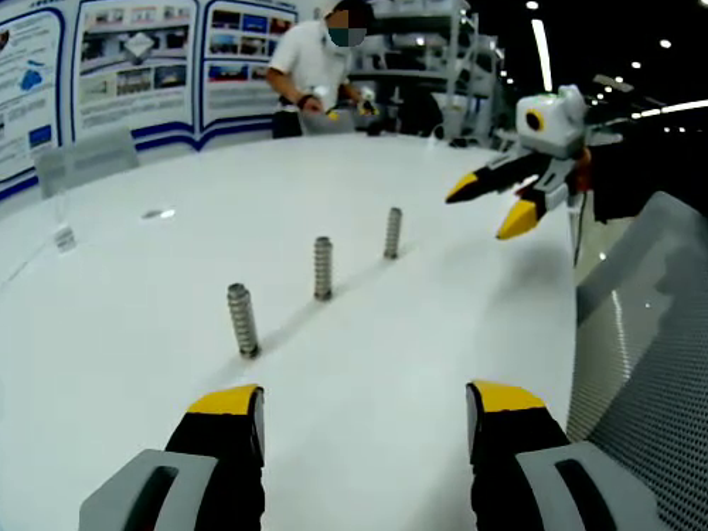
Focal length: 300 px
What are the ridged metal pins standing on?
A white table

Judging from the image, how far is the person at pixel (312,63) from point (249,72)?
1193 mm

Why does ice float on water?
Ice floats because it is less dense than liquid water.

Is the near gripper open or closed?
Open

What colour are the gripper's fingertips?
Yellow

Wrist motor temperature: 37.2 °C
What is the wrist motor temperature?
37.2 °C

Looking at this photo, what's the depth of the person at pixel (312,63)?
1183 mm

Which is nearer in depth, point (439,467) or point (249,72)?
point (439,467)

